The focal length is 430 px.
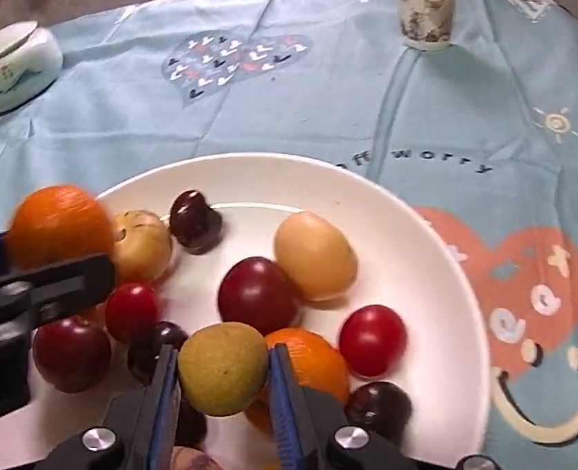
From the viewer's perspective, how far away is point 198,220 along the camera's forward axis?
23.4 centimetres

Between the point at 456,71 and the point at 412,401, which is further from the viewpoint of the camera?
the point at 456,71

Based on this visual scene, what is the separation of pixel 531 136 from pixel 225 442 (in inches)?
11.63

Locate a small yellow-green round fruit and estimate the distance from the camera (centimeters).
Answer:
[222, 368], 10.5 centimeters

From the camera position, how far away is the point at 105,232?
5.91 inches

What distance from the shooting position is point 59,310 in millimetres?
116

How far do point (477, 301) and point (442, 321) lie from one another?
0.041 metres

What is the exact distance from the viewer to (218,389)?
10.4 centimetres

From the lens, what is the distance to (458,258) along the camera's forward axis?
0.231 meters

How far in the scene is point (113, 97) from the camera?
404 mm

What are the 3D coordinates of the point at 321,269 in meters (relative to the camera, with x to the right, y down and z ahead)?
(0.015, 0.015, 0.192)

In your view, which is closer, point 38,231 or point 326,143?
point 38,231

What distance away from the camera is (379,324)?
17.7 centimetres

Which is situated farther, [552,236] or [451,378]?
[552,236]

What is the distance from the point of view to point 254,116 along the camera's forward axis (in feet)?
1.127

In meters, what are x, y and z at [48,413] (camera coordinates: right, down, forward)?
(-0.124, 0.095, 0.184)

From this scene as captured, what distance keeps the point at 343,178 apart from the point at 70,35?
581 millimetres

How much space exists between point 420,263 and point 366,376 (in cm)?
6.2
